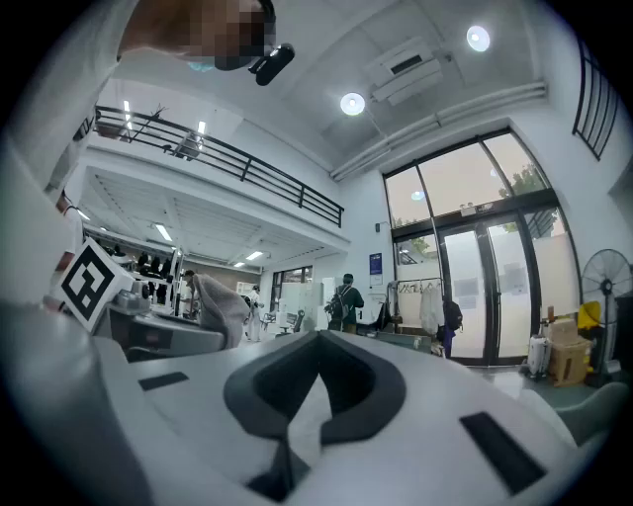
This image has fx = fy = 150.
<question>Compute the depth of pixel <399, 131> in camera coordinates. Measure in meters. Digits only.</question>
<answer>2.586</answer>
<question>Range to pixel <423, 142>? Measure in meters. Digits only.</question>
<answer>2.548</answer>
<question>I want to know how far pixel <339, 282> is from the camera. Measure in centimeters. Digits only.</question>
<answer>333.5</answer>
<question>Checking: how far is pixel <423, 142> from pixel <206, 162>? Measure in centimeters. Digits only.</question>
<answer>451.8</answer>
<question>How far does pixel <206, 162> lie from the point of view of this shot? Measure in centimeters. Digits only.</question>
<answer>192.6</answer>
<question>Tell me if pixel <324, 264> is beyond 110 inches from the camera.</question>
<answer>Yes</answer>
